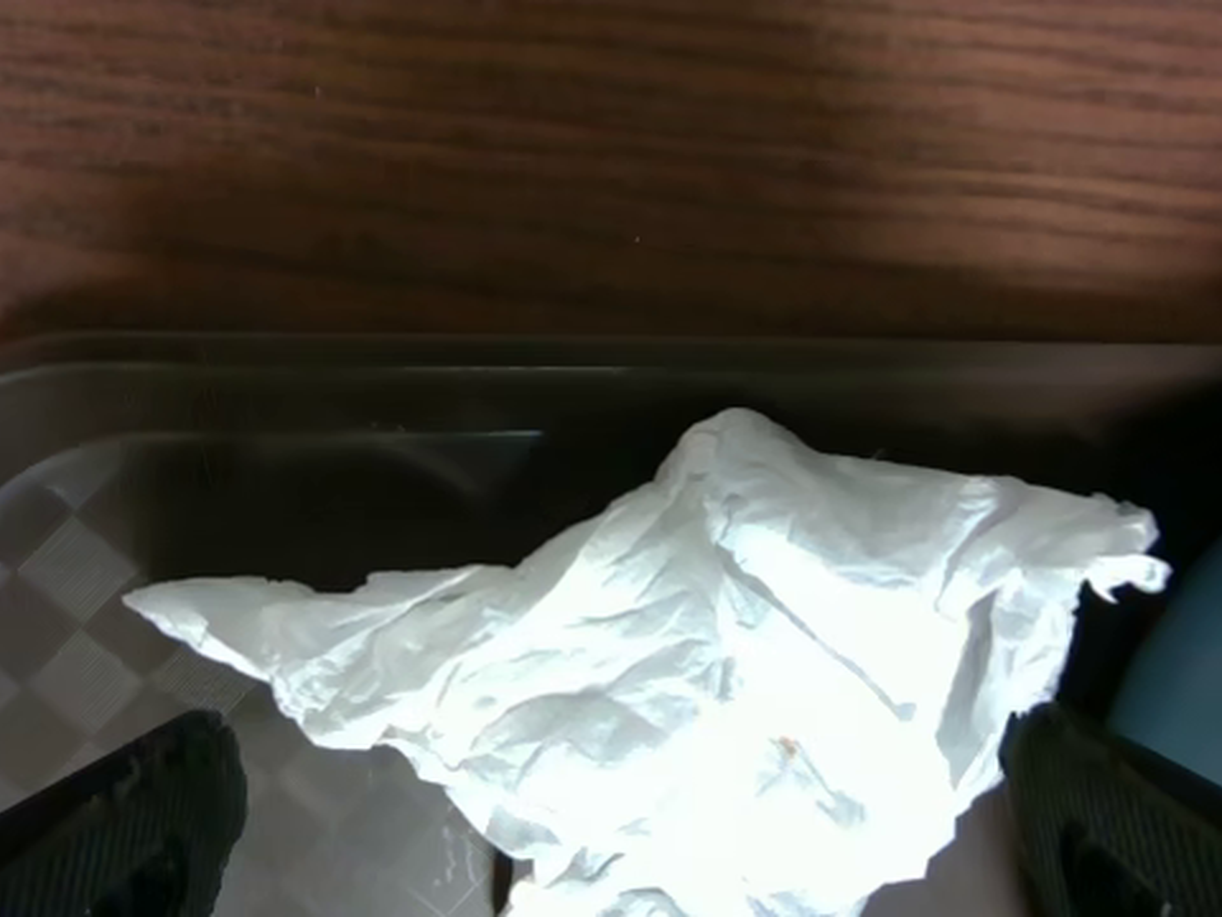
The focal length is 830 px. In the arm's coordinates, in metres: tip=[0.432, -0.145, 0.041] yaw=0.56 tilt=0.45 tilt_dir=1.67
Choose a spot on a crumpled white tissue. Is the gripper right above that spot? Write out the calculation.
Crumpled white tissue: at (739, 666)
Going straight down, the gripper lands at: (570, 674)
Offset right in the image ≈ 0.025 m
Offset up in the image ≈ 0.001 m
Image right, in the arm's axes = (cos(yaw), sin(yaw)) = (cos(0.56), sin(0.56)) = (0.847, 0.531)
Image up, in the arm's axes = (-sin(yaw), cos(yaw)) = (-0.531, 0.847)
Move = offset right * image right + offset up * image up = 0.025 * (0.847, 0.531) + 0.001 * (-0.531, 0.847) = (0.021, 0.014) m
Goal = tip + move = (0.432, -0.145) + (0.021, 0.014) = (0.453, -0.131) m
Distance to move = sqrt(0.021^2 + 0.014^2) = 0.025 m
Lined up (within 0.02 m)? 0.025 >= 0.02, so no
